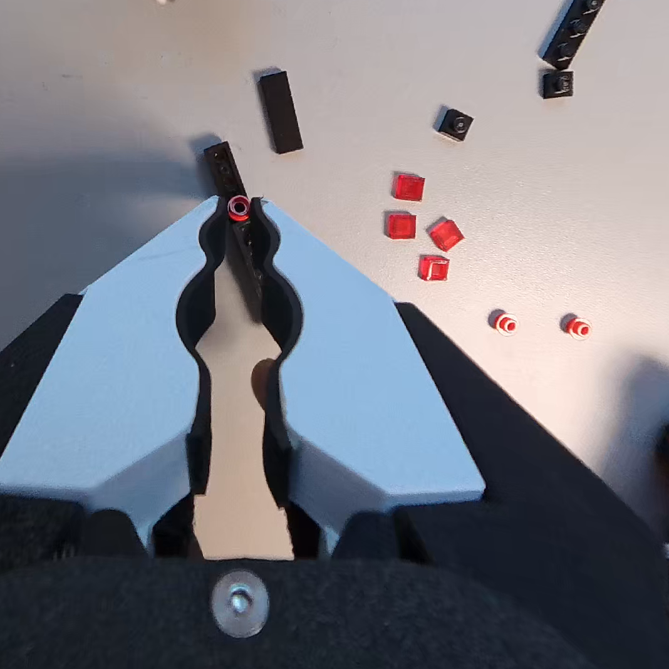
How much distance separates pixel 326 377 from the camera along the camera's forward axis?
0.082 metres

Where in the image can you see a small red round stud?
(238, 208)

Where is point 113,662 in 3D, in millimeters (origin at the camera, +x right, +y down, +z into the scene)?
(-20, 29, 48)

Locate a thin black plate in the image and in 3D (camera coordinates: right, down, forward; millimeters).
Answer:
[223,162], at (-34, -53, 145)

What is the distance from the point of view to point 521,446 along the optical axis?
0.078 m

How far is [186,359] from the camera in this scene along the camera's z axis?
0.265 feet

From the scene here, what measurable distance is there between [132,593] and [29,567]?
1.1 centimetres

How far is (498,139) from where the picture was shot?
6.71 inches

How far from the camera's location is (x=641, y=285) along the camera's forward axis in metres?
0.203

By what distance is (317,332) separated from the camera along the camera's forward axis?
0.090 metres

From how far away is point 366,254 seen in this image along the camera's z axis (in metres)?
0.171

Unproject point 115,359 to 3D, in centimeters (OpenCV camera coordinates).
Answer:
(-3.6, 0.4, 7.9)

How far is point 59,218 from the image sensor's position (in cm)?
13.9
